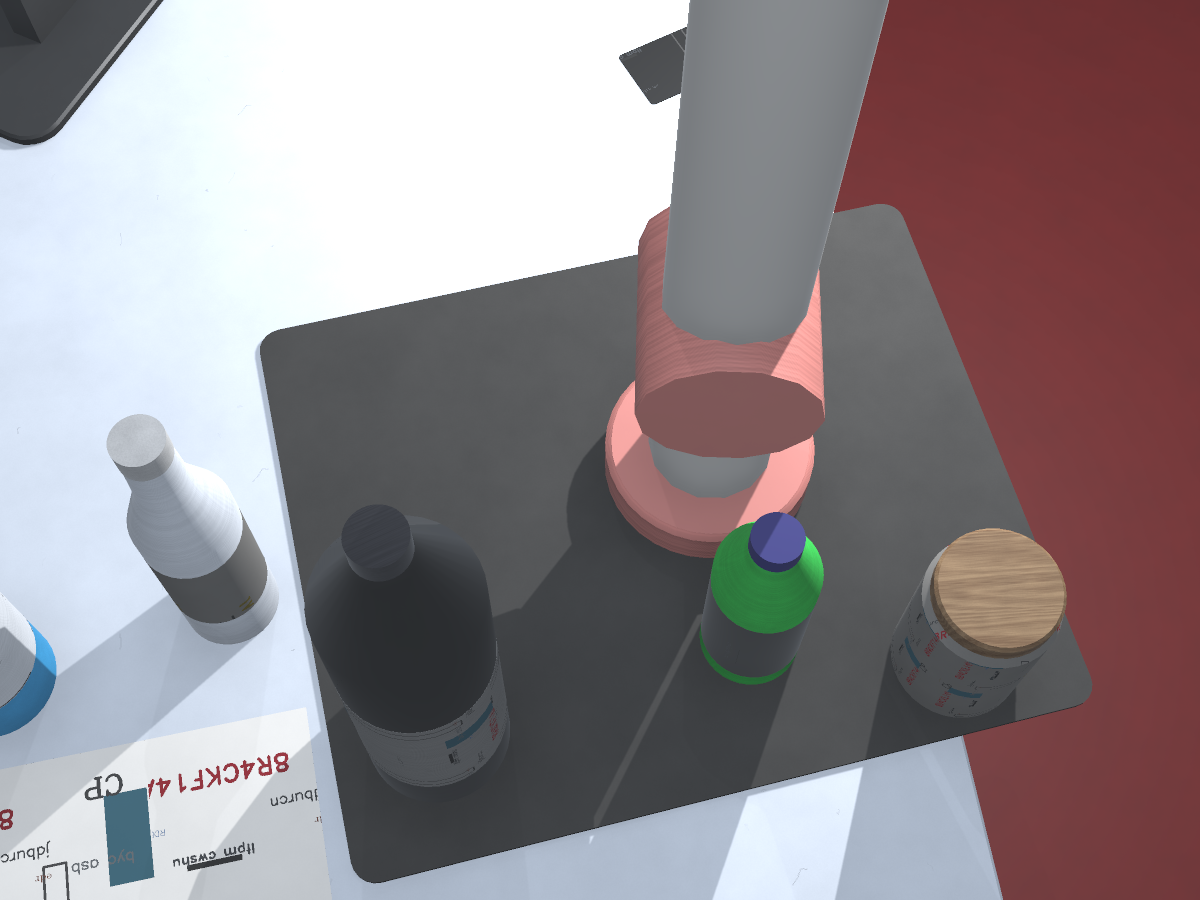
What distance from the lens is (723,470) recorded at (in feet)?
3.063

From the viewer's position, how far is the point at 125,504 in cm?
100.6

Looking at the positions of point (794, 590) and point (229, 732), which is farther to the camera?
point (229, 732)

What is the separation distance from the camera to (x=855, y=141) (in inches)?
77.40

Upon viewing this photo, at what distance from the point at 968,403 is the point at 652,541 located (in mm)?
242

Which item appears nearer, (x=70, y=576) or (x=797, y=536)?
(x=797, y=536)

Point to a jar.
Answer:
(978, 622)

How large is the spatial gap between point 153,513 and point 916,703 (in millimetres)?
473

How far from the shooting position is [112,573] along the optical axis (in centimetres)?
98.5

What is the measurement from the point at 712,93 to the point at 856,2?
0.080 m

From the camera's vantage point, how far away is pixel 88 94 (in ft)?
3.778

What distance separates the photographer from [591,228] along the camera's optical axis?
3.624ft

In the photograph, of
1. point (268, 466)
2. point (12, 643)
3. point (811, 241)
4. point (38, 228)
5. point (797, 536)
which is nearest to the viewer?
point (811, 241)

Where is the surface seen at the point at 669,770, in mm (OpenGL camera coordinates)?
(42, -196, -928)

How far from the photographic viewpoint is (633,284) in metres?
1.081

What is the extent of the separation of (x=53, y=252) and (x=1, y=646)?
0.342 m

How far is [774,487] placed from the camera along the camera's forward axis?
38.33 inches

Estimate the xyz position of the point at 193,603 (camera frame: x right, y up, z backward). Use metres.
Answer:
(-0.240, -0.091, -0.898)
